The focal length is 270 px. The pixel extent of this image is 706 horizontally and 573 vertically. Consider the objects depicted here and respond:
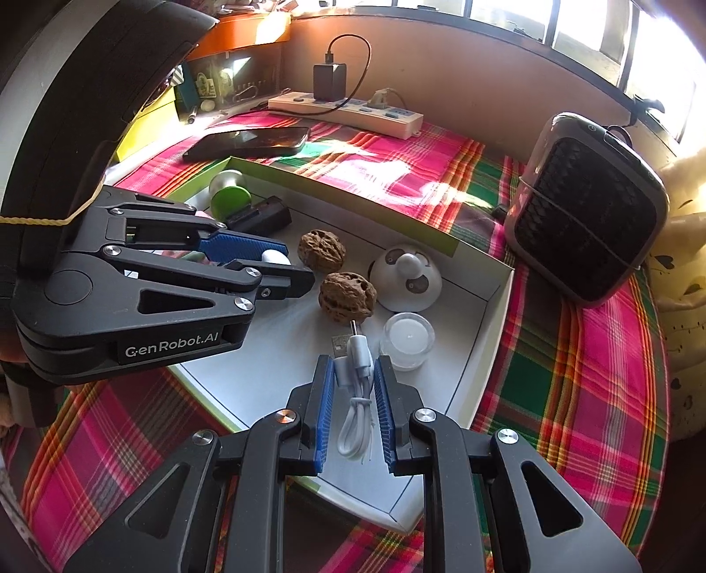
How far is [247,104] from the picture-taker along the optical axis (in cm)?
43.5

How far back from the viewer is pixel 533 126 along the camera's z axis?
0.298 meters

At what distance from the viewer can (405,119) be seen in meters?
0.304

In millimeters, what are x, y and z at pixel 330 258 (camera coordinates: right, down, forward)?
(-11, -21, 155)

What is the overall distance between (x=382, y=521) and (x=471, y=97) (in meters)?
0.521

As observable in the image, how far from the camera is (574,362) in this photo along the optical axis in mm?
141

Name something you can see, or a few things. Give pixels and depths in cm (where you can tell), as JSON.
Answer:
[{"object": "white power strip", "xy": [349, 110], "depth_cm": 32.1}, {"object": "coiled white USB cable", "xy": [358, 353]}, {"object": "dark phone", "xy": [249, 141], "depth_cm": 27.2}, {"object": "grey fan heater", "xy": [587, 216]}, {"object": "small white mushroom-shaped knob", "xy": [275, 257]}]

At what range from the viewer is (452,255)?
15.7 centimetres

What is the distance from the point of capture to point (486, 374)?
4.00 inches

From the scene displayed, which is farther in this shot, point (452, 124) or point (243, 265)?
point (452, 124)

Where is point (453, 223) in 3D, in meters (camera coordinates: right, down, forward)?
(0.088, -0.062, 0.215)

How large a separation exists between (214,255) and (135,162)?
1.275 feet

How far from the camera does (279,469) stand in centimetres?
6.1

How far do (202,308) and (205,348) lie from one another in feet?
0.045

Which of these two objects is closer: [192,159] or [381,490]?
[381,490]

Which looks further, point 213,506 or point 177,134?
point 177,134

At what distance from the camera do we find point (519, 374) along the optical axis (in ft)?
0.454

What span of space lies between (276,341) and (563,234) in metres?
0.204
